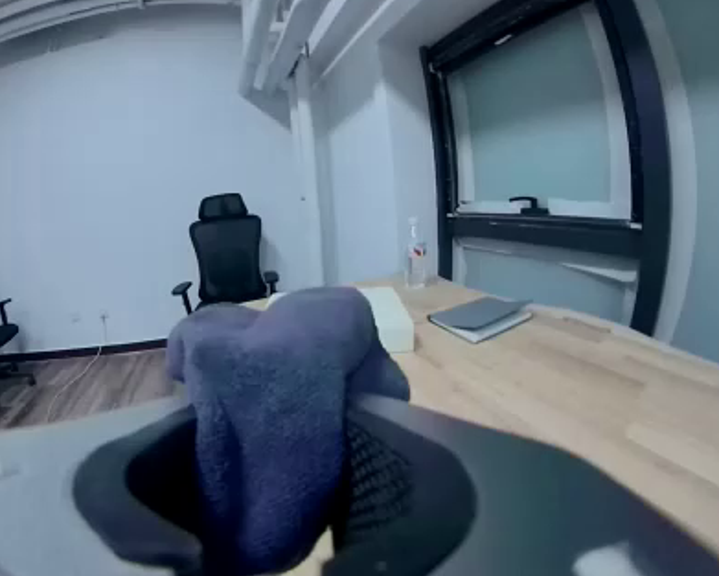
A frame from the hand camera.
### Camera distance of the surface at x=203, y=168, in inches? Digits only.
68.5

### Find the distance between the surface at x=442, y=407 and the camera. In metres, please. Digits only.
0.416

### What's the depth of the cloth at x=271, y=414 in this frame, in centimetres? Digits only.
7.4

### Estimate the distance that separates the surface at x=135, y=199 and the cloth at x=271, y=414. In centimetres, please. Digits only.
227.2

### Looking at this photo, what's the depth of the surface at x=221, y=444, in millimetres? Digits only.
69

